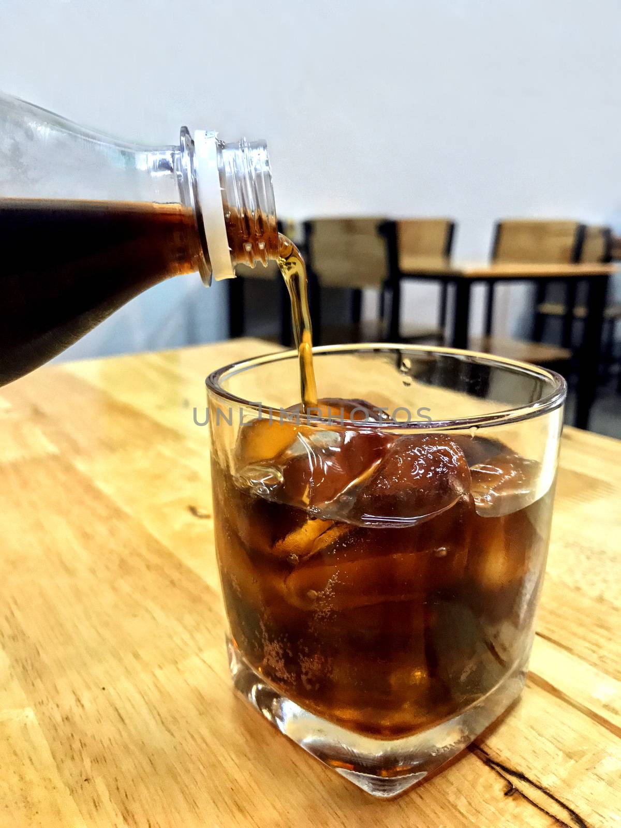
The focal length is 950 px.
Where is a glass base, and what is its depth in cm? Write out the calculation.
Position in the image: (374, 753)
Edge pixels: (238, 691), (471, 741)
Apparent size = √((471 − 238)² + (741 − 691)²) = 238 px
Physical size ≈ 4.8 cm
Distance from the camera = focal length × physical size / apparent size = 950 × 4.8 / 238 = 19.2 cm
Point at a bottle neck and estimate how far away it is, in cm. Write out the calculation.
Position in the image: (230, 201)
Edge pixels: (213, 133), (242, 263)
Apparent size = √((242 − 213)² + (263 − 133)²) = 133 px
Physical size ≈ 3.0 cm
Distance from the camera = focal length × physical size / apparent size = 950 × 3.0 / 133 = 21.4 cm
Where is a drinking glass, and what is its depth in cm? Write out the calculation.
Position in the image: (383, 546)
Edge pixels: (369, 792), (393, 348)
Apparent size = √((393 − 369)² + (792 − 348)²) = 445 px
Physical size ≈ 8.7 cm
Distance from the camera = focal length × physical size / apparent size = 950 × 8.7 / 445 = 18.6 cm
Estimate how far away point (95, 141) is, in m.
0.223
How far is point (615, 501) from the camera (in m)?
0.312
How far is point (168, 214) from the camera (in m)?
0.217
